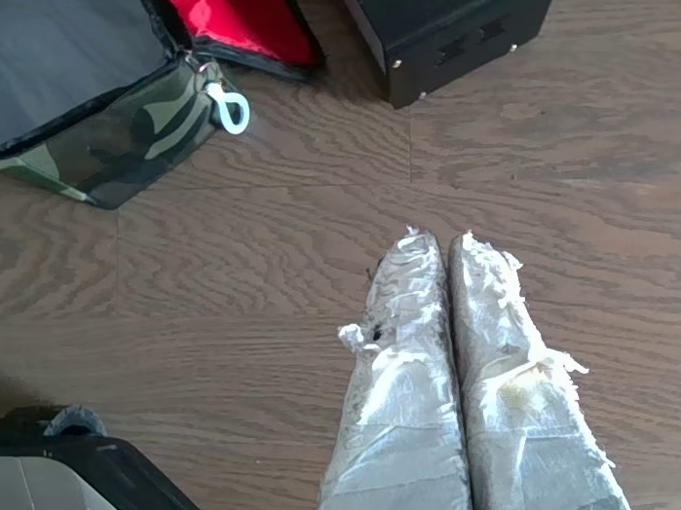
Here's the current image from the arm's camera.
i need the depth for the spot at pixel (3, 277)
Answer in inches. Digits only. 27
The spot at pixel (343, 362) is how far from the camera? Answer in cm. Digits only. 62
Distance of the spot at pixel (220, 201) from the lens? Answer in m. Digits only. 0.66
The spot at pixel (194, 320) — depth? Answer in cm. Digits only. 65
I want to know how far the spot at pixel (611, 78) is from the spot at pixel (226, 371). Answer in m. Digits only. 0.49
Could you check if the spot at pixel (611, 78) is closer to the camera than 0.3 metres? no
